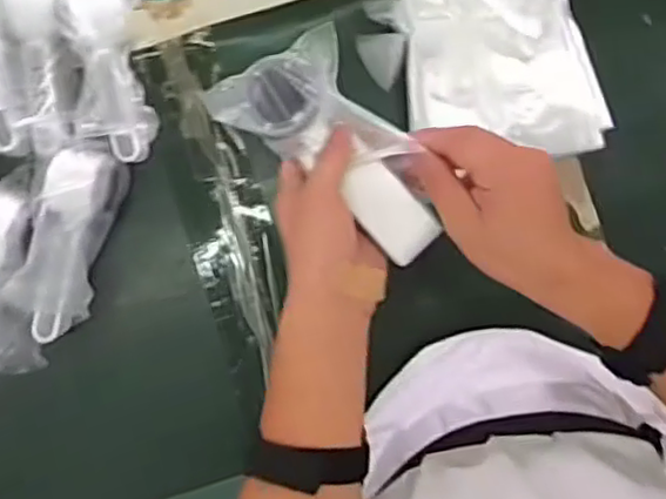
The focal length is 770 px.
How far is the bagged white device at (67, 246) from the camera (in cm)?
68.2
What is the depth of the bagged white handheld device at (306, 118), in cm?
53.0
